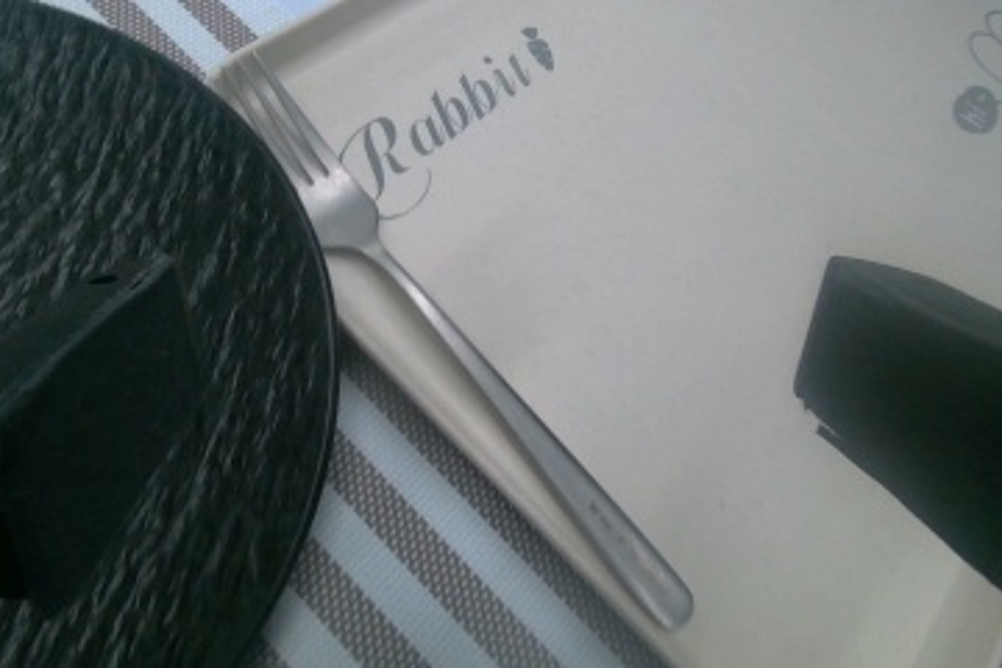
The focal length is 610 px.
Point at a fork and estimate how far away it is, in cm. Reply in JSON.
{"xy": [343, 210], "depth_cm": 17.8}
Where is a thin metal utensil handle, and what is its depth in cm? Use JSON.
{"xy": [652, 583], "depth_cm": 15.5}
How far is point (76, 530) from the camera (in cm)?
6.3
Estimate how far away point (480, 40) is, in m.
0.213
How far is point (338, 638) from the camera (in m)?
0.141
